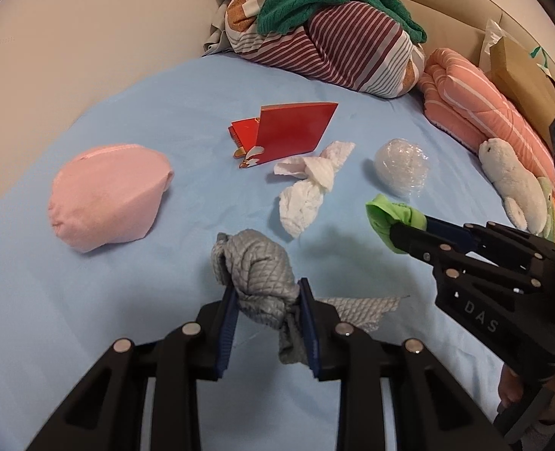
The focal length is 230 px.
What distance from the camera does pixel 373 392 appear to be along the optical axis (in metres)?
0.047

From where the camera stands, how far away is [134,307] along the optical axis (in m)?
0.153

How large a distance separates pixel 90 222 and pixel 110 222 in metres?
0.017

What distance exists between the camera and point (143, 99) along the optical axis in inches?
13.15

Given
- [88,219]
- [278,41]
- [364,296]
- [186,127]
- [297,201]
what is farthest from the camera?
[278,41]

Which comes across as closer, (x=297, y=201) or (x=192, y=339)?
(x=192, y=339)

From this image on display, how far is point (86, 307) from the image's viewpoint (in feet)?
0.464

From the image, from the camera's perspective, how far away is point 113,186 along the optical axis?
14.4 cm

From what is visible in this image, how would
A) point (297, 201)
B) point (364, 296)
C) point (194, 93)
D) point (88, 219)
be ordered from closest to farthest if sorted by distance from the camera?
point (88, 219)
point (364, 296)
point (297, 201)
point (194, 93)

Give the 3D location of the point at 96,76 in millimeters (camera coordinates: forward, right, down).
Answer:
(282, -351, -296)

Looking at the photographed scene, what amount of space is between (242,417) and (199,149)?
10.94 inches

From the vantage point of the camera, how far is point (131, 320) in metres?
0.147

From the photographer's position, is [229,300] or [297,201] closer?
[229,300]

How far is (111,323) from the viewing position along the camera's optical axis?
14.1 cm

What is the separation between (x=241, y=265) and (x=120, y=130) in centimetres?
32.7

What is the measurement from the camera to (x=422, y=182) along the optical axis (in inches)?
9.57

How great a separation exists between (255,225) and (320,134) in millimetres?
133

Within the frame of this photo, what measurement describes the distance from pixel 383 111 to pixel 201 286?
48.3cm

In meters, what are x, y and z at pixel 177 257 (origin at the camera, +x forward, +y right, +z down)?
(0.184, -0.085, 0.027)

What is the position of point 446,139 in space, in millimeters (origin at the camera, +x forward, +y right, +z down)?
(426, 408, -206)

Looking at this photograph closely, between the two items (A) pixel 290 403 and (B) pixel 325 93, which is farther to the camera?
(B) pixel 325 93

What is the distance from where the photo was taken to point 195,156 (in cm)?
25.7

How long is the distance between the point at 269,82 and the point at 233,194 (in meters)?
0.315
